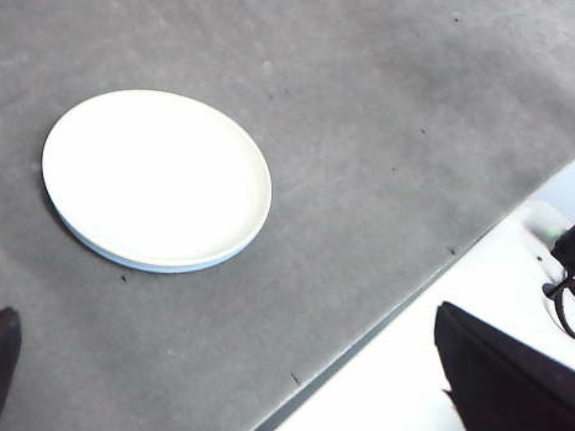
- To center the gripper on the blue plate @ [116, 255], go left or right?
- Left
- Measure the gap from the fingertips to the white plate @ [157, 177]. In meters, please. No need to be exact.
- 0.40 meters
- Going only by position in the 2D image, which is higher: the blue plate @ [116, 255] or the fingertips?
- The blue plate @ [116, 255]
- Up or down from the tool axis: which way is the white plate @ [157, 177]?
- Down
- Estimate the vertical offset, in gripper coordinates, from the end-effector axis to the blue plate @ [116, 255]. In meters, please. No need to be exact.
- Down by 0.14 meters
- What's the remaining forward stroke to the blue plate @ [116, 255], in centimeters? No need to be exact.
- 31 centimeters
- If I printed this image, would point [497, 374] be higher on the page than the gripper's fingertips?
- No
